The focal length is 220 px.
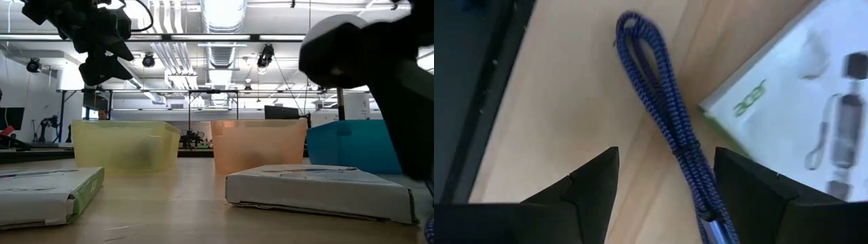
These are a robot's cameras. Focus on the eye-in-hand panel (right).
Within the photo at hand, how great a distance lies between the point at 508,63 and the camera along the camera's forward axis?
0.370 feet

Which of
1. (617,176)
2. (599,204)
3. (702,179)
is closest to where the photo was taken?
(599,204)

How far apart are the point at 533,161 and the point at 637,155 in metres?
0.059

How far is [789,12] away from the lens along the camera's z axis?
0.114 meters

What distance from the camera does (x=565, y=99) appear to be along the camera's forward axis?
0.388ft

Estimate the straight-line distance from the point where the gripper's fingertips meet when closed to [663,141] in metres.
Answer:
0.016

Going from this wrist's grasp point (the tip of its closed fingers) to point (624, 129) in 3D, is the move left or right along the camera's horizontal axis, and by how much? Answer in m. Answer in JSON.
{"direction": "left", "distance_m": 0.024}

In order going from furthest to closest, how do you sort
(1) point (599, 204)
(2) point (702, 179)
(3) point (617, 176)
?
(2) point (702, 179) → (3) point (617, 176) → (1) point (599, 204)

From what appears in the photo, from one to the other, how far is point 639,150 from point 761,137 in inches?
2.49

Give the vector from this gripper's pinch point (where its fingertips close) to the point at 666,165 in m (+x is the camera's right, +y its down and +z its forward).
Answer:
(-0.001, 0.006, 0.016)

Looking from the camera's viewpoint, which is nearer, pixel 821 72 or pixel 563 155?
pixel 821 72

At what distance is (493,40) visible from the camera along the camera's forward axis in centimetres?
11.1

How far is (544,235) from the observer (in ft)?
0.136

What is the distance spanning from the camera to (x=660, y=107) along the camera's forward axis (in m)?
0.114

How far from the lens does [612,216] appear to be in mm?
130

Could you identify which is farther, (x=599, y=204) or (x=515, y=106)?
(x=515, y=106)

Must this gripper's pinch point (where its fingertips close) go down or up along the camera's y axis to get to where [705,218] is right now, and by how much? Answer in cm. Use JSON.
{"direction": "down", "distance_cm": 3.4}

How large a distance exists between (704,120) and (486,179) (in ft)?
0.419

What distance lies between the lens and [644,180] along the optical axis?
127 millimetres

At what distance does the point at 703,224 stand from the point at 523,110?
0.386 feet

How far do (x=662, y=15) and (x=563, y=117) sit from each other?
7.5 centimetres

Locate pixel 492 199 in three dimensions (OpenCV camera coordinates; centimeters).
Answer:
(-9.0, 4.4, 12.5)

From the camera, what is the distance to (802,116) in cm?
10.6

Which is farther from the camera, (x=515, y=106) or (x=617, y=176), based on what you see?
(x=515, y=106)

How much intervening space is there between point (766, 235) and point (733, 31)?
0.311 ft

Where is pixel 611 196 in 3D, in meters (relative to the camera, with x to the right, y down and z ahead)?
(-0.015, 0.030, 0.089)

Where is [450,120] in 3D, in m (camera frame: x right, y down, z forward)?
(-0.106, -0.001, 0.117)
